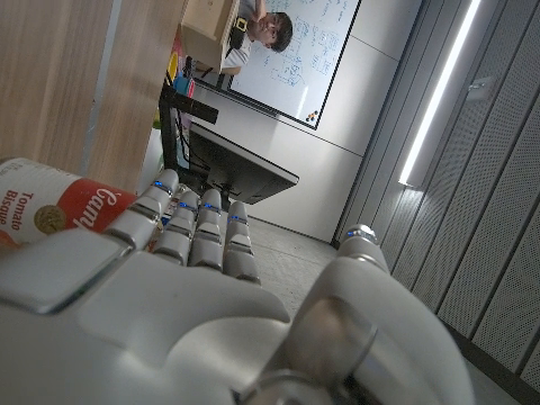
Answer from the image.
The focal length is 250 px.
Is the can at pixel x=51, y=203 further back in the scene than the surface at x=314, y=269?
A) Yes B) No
B
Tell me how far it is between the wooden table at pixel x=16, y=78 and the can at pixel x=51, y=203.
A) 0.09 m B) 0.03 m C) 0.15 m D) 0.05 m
A
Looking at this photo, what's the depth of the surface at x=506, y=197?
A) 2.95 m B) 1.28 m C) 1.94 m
B
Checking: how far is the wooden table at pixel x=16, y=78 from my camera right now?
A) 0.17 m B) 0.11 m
A
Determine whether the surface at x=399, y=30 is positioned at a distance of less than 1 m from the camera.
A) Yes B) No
B
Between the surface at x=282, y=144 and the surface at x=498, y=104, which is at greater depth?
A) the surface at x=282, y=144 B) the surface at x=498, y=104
A
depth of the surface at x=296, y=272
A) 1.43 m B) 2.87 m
A
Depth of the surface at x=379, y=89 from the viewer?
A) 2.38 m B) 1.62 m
A
